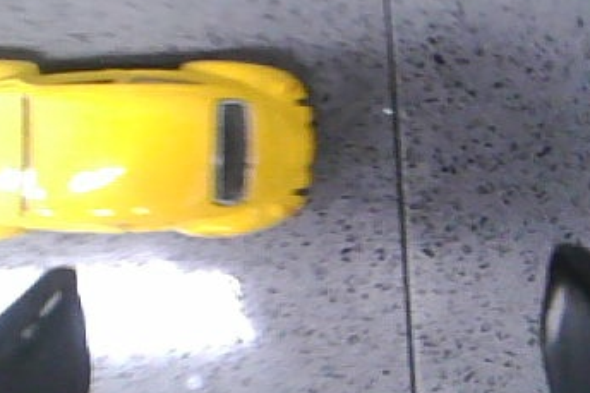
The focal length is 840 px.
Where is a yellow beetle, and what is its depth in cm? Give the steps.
Location: (198, 148)
Endpoints: (108, 69), (108, 232)
Size in the image = 232 − 69 = 163 px
Actual size ≈ 4.1 cm
Distance from the camera = focal length × actual size / size in the image = 840 × 4.1 / 163 = 21.1 cm
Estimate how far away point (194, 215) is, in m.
0.213
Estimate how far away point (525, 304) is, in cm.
24.3
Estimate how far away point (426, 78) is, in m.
0.243
